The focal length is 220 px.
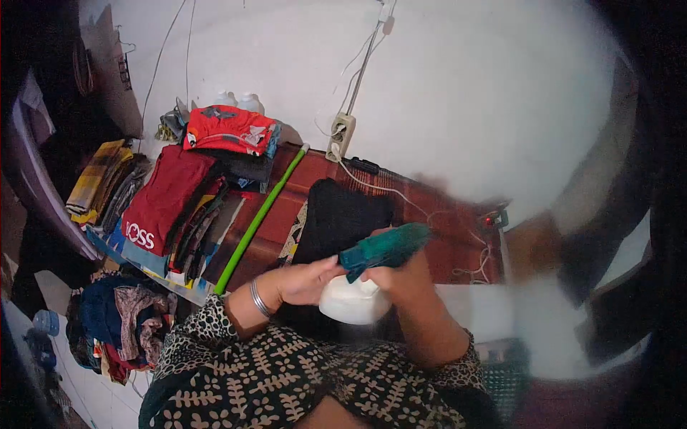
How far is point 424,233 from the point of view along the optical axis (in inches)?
7.99

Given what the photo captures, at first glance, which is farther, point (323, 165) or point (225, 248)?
point (323, 165)

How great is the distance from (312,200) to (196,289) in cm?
40.4

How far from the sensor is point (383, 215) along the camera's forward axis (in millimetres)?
586

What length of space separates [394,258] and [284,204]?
543 millimetres

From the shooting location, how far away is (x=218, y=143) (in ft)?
1.650

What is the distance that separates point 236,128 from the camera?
0.526 metres

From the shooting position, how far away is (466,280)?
2.011ft

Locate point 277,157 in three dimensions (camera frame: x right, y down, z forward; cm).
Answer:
(-21.3, -26.1, 82.3)

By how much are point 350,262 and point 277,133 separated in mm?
568

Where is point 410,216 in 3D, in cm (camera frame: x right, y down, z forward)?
(28.2, -2.5, 75.2)

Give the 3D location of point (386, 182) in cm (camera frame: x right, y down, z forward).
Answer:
(21.3, -15.8, 81.6)

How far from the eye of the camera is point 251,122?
58.6 cm

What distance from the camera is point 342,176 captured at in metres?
0.793

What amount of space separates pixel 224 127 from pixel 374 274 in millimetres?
551

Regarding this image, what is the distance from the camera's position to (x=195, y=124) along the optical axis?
1.576 ft

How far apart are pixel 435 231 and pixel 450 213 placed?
0.121 m

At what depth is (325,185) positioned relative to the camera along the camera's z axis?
579 mm

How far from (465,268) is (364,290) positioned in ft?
1.920

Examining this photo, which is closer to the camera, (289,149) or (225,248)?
(225,248)
